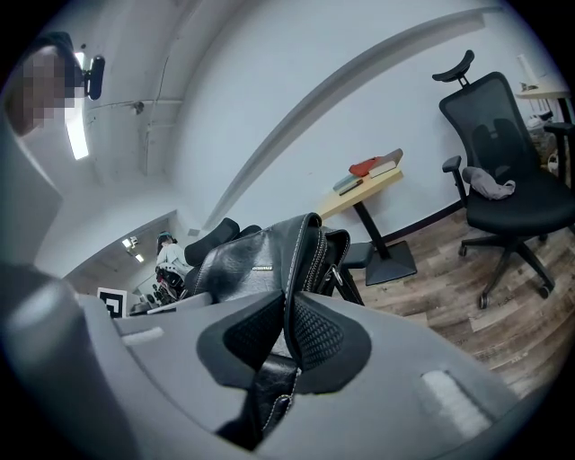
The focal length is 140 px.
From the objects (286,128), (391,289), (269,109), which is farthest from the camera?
(286,128)

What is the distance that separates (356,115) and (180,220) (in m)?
3.261

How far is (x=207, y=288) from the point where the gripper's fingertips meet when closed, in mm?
135

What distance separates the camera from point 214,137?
1.295m

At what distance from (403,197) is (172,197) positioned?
3.587 m

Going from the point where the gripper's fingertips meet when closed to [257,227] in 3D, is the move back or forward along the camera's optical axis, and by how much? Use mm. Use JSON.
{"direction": "forward", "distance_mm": 663}

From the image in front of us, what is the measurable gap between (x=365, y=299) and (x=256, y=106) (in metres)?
1.800

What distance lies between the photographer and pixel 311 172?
1179 mm

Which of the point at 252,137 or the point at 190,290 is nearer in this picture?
the point at 190,290

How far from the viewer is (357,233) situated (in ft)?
4.084

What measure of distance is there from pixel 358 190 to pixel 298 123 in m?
0.843

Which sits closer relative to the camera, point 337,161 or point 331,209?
point 331,209

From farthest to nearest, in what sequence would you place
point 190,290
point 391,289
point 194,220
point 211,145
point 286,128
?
point 194,220 → point 211,145 → point 286,128 → point 391,289 → point 190,290

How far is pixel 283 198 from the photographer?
143.4 centimetres

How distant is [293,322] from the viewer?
9.7 centimetres

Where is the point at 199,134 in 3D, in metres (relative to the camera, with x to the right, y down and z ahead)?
(-1.144, -1.186, 1.368)

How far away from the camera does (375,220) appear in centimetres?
111.3

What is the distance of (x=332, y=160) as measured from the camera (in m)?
1.046

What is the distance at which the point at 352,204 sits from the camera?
24.05 inches

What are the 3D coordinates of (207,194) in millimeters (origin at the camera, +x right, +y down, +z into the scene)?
(-1207, -470, 1809)

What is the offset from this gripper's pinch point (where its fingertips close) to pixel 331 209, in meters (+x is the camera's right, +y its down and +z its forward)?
(0.225, -0.137, 0.570)

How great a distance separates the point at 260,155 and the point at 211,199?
1026mm

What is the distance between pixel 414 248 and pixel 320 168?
1034 mm

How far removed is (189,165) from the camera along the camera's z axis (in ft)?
5.677

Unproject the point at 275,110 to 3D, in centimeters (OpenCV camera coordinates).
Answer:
(-11.0, -96.1, 91.9)

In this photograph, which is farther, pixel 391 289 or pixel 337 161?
pixel 337 161

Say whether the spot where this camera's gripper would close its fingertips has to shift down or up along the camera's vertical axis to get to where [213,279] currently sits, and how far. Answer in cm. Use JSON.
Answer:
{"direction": "down", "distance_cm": 2.3}
